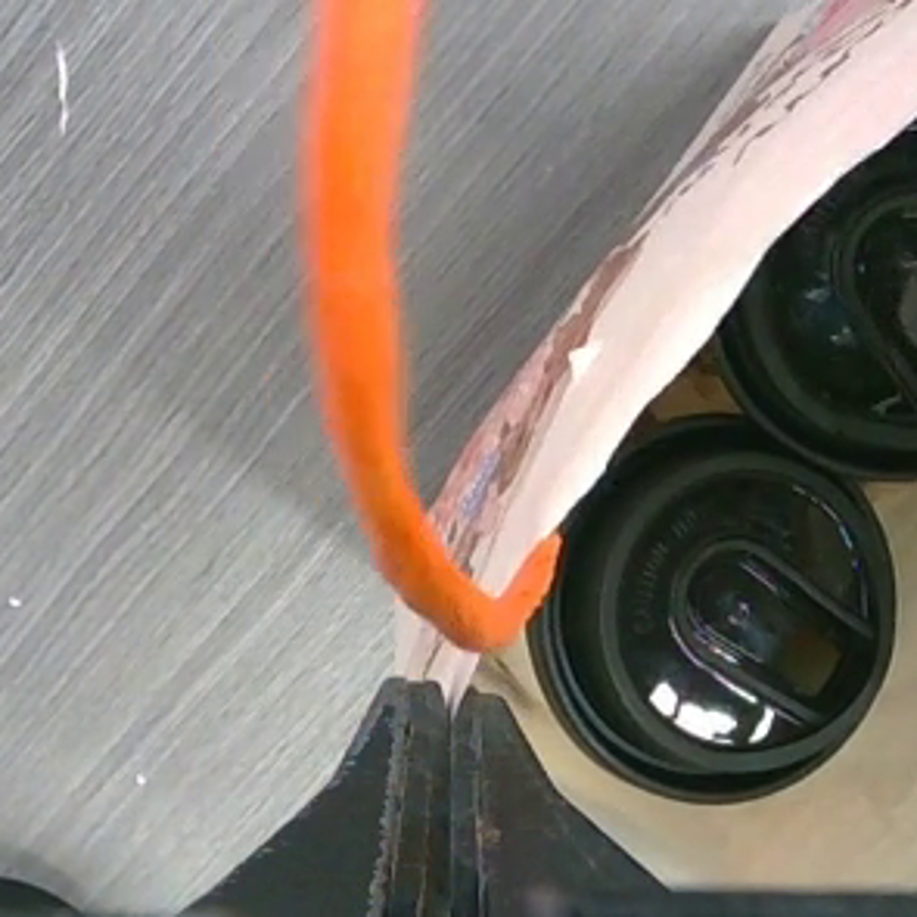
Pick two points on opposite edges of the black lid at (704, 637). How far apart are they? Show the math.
Real span ≈ 7.9 cm
Endpoints: (623, 776), (805, 468)
Apparent span = sqrt((805 - 623)^2 + (776 - 468)^2) = 358 px
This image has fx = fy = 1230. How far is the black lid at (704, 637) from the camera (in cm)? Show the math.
Distance = focal length * real span / apparent span = 1230 * 7.9 / 358 = 27.1 cm
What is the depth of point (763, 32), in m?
0.371
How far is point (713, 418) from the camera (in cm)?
26.9
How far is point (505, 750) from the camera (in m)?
0.117
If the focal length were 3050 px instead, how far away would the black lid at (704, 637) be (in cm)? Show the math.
Distance = focal length * real span / apparent span = 3050 * 7.9 / 358 = 67.3 cm
